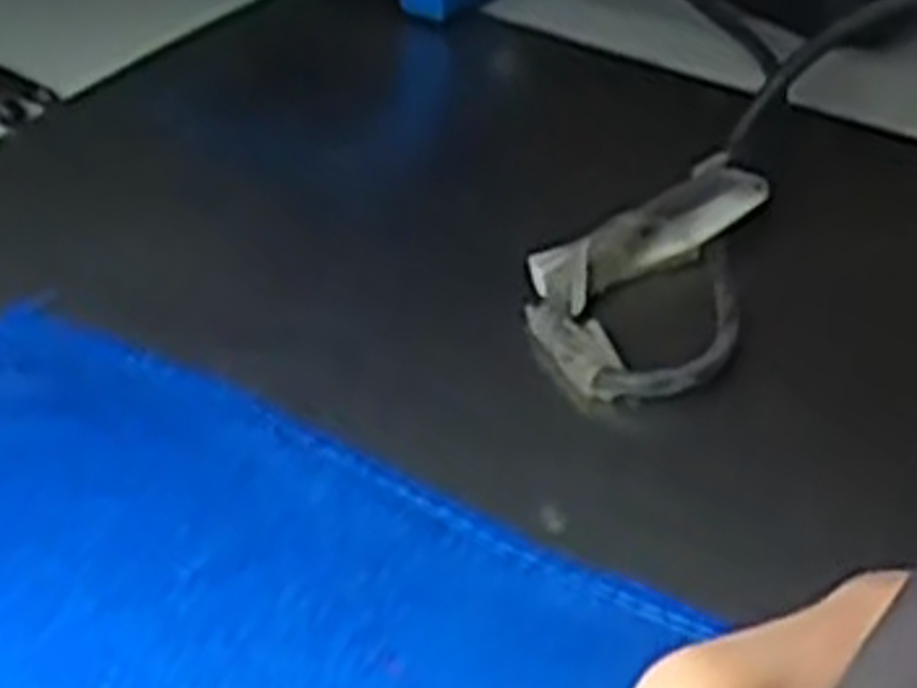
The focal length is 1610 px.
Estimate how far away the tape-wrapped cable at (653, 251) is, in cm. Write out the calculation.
Edges: (696, 166), (696, 388)
Real span ≈ 5.1 cm
Span in the image = 388 − 166 = 222 px
Depth = focal length × real span / span in the image = 1610 × 5.1 / 222 = 37.0 cm
